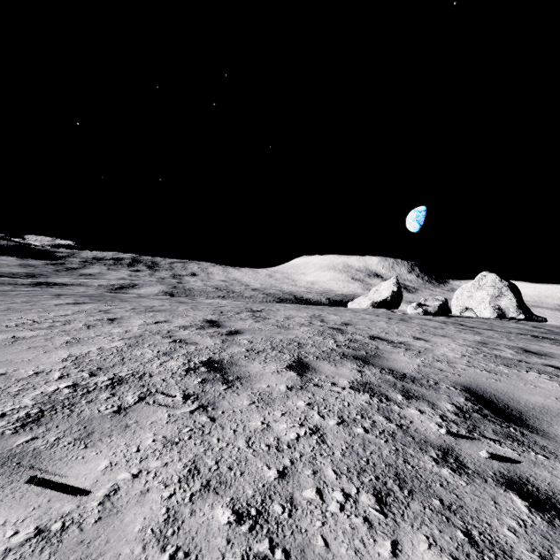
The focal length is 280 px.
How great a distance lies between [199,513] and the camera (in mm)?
1247

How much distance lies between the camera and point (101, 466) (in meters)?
1.51

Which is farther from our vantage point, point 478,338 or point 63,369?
point 478,338

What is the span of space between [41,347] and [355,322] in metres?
7.72

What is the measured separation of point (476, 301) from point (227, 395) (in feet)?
120

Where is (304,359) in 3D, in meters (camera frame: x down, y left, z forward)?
(1.10, -0.34, 3.86)

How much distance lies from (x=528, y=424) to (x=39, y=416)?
148 inches

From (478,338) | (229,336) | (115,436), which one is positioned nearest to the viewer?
(115,436)

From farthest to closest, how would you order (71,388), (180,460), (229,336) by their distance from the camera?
(229,336)
(71,388)
(180,460)

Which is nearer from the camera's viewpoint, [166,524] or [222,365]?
[166,524]

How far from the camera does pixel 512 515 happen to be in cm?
133

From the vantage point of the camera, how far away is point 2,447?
163 cm

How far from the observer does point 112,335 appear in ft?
14.8

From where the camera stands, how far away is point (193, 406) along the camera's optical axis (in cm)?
224

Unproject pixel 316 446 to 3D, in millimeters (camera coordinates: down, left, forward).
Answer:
(1064, -231, 1794)

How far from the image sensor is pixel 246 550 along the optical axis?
109 centimetres

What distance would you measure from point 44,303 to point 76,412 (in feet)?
27.4

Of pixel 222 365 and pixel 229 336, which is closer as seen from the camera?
pixel 222 365

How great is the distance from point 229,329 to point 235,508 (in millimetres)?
4711

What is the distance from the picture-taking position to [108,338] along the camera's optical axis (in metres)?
4.30

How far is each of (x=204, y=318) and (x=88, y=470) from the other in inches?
242

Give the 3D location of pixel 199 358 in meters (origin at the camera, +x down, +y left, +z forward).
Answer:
(0.99, 1.00, 3.49)

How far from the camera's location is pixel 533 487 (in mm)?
1533
